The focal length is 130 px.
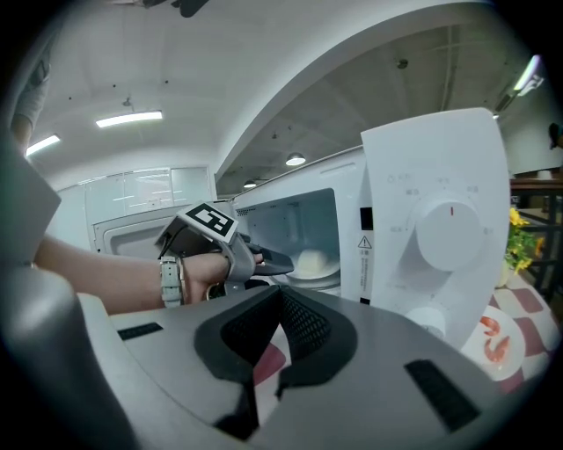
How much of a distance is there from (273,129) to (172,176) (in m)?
2.73

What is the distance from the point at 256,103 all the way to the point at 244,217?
1791 mm

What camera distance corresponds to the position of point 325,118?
2.96 m

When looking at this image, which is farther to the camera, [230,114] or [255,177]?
[255,177]

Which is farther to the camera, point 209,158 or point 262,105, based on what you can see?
point 209,158

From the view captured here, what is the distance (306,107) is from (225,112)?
1798mm

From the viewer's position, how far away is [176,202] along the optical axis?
257.0 cm

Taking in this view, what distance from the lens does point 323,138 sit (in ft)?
13.10

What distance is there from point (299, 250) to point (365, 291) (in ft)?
1.21

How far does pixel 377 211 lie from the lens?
3.38 inches

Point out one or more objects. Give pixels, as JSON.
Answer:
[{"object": "control panel", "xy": [435, 236]}]

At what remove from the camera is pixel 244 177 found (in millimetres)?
5453

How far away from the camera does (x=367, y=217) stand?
11.7 centimetres

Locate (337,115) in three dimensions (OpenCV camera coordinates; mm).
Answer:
(1469, -2932, 2858)

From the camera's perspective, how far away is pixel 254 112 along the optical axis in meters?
1.38

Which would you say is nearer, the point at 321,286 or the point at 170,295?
the point at 170,295

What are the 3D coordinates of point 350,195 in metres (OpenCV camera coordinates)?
(0.069, -0.029, 0.126)

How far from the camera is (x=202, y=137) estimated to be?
273.9 centimetres
